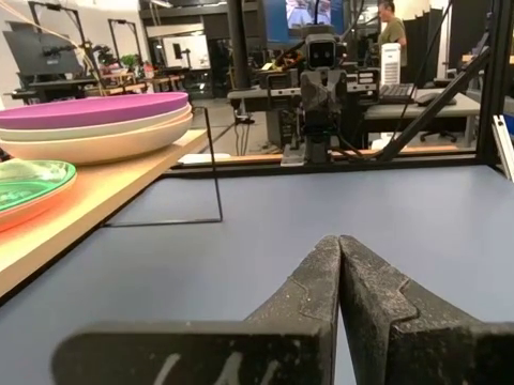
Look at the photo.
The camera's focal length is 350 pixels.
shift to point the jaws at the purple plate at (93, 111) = left: 20.0 cm, up: 2.2 cm
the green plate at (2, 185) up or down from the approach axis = down
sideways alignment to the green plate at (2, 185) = left: 23.3 cm
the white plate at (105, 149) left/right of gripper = left
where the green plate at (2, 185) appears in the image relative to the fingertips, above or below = above
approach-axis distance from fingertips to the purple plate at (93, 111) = 21.2 cm
